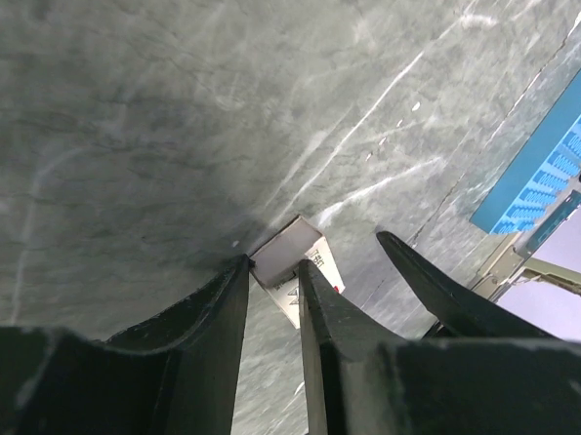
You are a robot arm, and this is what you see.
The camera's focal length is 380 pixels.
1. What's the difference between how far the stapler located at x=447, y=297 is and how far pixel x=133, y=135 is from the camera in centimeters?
Approx. 9.2 cm
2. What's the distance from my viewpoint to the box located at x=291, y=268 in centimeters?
Approx. 14.7 cm
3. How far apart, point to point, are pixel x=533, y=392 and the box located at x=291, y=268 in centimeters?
Approx. 11.8 cm
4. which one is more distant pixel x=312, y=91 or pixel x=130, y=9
Pixel x=312, y=91
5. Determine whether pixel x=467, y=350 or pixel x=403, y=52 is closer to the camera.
Pixel x=467, y=350
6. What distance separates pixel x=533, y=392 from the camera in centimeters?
Approx. 3.1 cm
